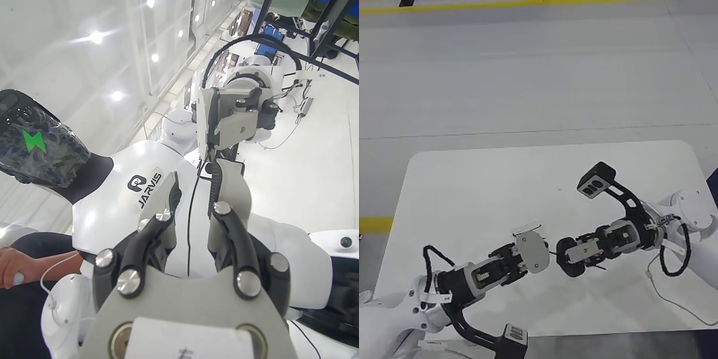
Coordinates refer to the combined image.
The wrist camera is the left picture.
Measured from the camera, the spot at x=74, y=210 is 37.0 cm away.
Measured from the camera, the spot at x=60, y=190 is 36.8 cm away.
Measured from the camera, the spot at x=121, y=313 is 5.2 cm away.
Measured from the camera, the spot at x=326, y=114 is 172.9 cm away.
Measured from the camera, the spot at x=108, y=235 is 29.0 cm away.
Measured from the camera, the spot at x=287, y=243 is 38.0 cm away.
